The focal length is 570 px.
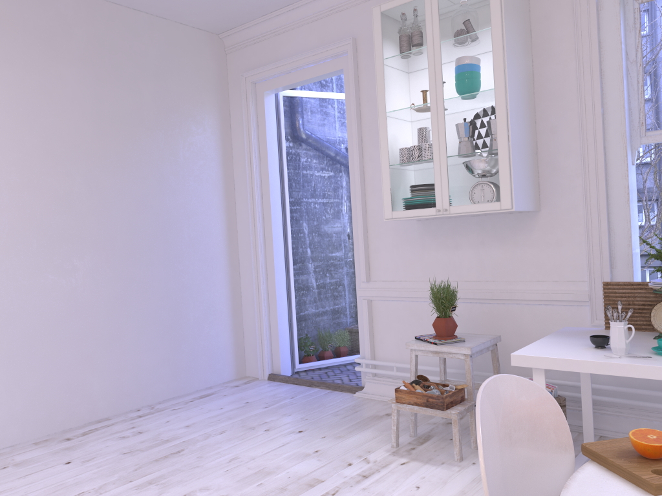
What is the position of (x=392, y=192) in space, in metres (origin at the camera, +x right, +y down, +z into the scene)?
(0.37, -0.34, 3.46)

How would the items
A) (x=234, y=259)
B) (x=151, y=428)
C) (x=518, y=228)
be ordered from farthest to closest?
(x=234, y=259) > (x=151, y=428) > (x=518, y=228)

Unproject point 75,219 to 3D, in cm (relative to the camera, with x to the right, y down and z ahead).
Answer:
(-171, -19, 384)

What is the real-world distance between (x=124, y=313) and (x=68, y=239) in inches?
25.8

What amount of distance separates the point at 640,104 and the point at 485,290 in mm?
1333

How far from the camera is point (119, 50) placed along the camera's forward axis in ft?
13.6

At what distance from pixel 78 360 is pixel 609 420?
10.8 ft

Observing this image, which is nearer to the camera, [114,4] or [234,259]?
[114,4]

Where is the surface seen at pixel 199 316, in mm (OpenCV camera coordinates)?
(-1056, 553, 4602)

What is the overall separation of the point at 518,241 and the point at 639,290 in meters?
0.80

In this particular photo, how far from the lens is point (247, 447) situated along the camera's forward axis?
3.23 metres

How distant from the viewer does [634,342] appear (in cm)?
248

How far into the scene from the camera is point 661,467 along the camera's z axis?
3.74 feet

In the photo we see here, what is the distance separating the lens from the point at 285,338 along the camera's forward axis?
190 inches

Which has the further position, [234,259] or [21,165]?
[234,259]

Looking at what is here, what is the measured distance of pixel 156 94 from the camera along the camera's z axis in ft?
14.3

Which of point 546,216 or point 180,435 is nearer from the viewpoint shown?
point 546,216

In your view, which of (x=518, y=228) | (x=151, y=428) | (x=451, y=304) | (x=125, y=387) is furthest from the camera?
(x=125, y=387)

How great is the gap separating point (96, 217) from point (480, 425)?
352 centimetres

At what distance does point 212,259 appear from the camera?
186 inches

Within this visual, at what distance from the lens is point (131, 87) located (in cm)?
420

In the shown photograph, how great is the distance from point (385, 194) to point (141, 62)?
2184 millimetres

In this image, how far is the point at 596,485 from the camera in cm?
113
